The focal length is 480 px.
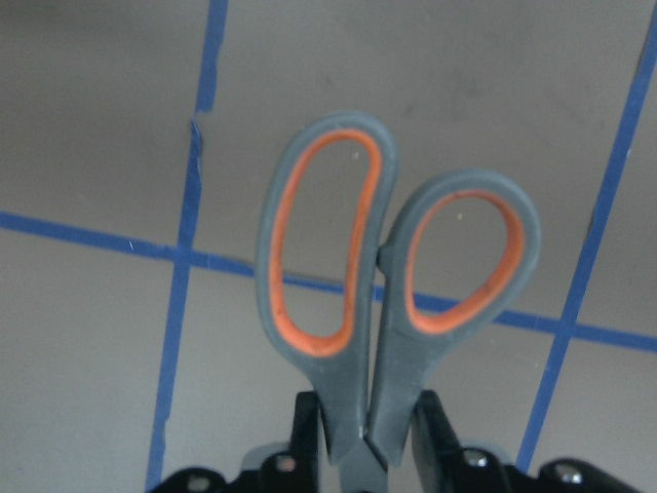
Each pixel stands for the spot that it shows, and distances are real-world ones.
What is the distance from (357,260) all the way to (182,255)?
17.6 cm

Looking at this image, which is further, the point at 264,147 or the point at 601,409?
the point at 601,409

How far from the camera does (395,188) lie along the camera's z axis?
275mm

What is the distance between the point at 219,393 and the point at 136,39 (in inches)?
8.47

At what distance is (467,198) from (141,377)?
230 millimetres

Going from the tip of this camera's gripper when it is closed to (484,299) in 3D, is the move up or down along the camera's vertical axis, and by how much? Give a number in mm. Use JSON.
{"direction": "up", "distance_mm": 39}

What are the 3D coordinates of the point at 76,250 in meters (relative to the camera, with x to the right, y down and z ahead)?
(-0.151, 0.001, 0.285)

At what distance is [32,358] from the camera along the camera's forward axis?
0.979 feet

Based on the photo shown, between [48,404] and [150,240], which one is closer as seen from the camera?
[150,240]

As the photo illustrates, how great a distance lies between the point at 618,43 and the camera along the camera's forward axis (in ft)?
0.86

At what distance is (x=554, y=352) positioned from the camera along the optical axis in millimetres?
299

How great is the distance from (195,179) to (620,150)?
24.6 cm

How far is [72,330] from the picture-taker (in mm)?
295

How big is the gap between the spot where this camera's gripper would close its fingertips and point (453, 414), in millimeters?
169

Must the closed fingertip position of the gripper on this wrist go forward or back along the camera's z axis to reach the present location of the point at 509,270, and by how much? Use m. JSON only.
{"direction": "forward", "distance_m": 0.101}

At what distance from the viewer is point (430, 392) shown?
0.15 meters

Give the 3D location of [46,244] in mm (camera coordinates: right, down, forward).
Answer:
(-169, -2, 284)

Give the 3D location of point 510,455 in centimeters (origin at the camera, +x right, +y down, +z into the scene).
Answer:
(11.9, 13.7, 31.4)

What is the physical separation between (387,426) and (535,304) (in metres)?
0.18

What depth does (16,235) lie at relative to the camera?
28.3cm

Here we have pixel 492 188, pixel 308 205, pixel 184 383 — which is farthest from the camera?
pixel 184 383

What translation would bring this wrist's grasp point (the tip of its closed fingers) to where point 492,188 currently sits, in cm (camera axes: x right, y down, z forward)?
(7.4, -9.0, 9.3)

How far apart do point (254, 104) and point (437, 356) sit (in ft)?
0.61

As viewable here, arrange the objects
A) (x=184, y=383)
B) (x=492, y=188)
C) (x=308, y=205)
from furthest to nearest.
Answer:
(x=184, y=383), (x=308, y=205), (x=492, y=188)

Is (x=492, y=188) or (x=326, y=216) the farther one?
(x=326, y=216)

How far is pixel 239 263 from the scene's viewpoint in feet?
0.94

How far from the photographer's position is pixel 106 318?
0.963ft
